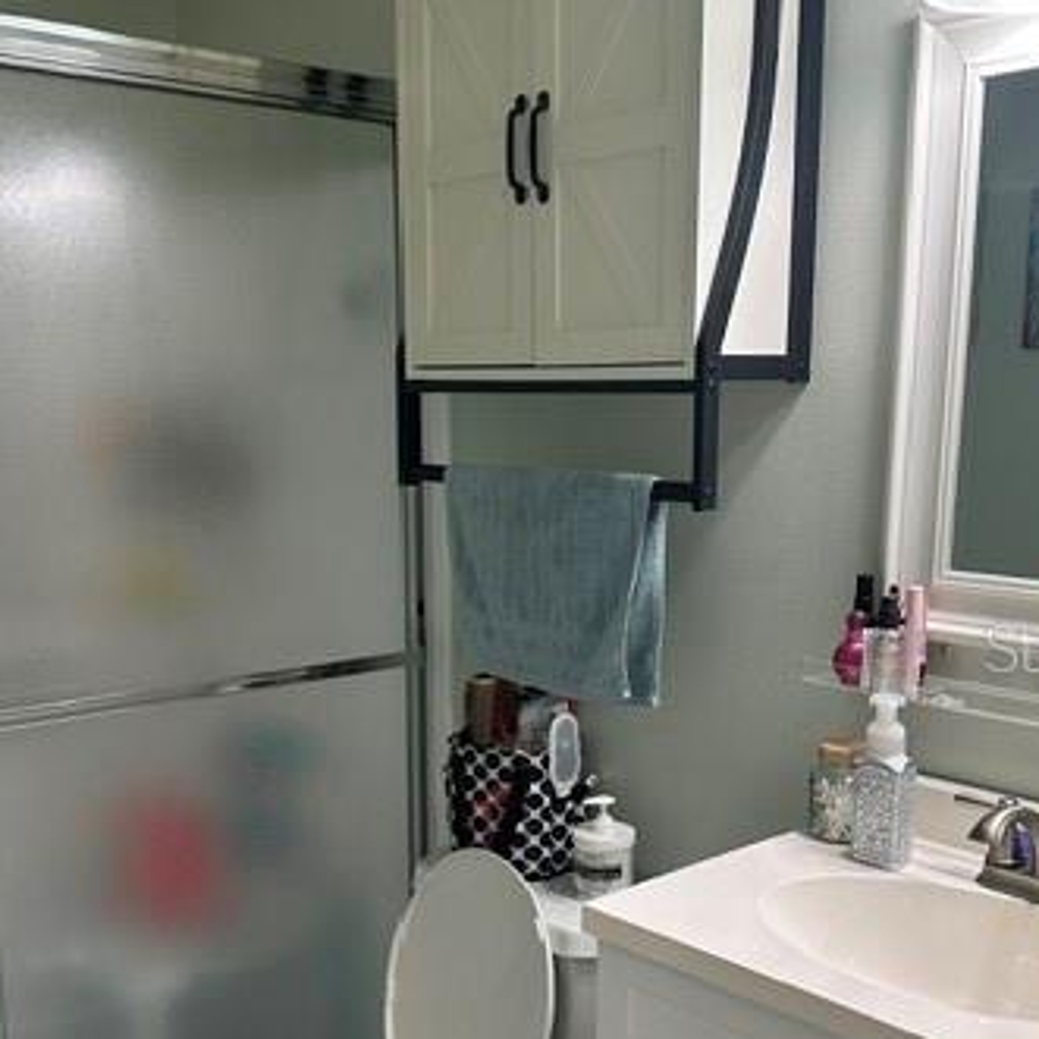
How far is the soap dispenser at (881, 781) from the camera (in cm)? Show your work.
Opposite edges: (891, 693), (879, 870)
True size ≈ 21.7 cm
Size in the image = √((891 - 879)² + (870 - 693)²) = 177 px
Focal length ≈ 1400 px
Distance from the camera = focal length · true size / size in the image = 1400 · 21.7 / 177 = 171.6 cm
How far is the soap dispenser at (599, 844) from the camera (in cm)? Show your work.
Opposite edges: (603, 793), (603, 893)
True size ≈ 14.8 cm
Size in the image = 893 - 793 = 100 px
Distance from the camera = focal length · true size / size in the image = 1400 · 14.8 / 100 = 207.2 cm
